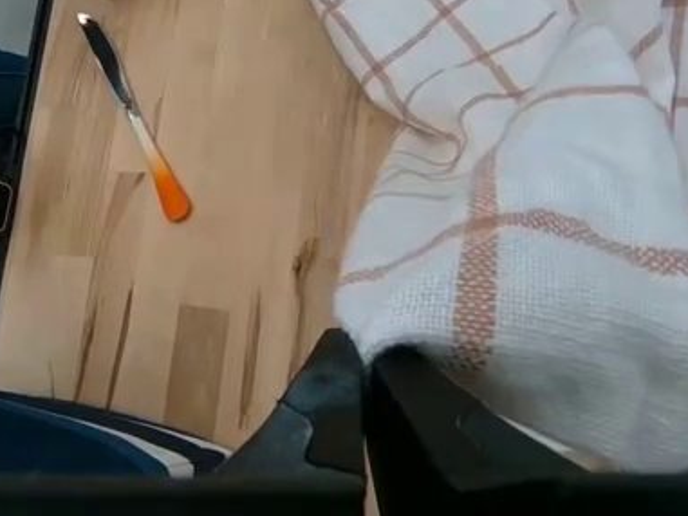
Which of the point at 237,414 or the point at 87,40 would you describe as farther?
the point at 87,40

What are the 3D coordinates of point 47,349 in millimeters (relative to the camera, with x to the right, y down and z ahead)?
(-242, 74, 455)

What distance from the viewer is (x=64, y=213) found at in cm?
47.4

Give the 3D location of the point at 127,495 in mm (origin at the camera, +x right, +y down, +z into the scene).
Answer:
(-12, 14, 32)

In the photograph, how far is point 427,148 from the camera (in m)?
0.363

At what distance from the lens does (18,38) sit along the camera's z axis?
1.455m

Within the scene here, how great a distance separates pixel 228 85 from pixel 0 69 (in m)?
0.466

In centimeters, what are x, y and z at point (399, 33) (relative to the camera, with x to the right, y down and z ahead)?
(3.5, -14.5, 37.9)

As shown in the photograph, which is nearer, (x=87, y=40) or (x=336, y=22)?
(x=336, y=22)

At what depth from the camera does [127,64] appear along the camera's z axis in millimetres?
483

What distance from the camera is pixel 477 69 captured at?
0.359 meters

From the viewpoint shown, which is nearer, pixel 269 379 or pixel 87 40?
pixel 269 379

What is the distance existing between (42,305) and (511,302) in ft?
1.515

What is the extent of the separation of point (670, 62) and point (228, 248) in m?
0.304

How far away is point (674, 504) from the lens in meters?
0.035

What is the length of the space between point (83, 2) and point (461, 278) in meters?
0.536

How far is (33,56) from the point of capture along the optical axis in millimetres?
518

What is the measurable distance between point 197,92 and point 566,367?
41.3cm

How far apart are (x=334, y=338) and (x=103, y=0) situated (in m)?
0.517

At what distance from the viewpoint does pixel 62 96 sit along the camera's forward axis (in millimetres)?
498

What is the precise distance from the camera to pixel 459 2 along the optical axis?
1.223ft
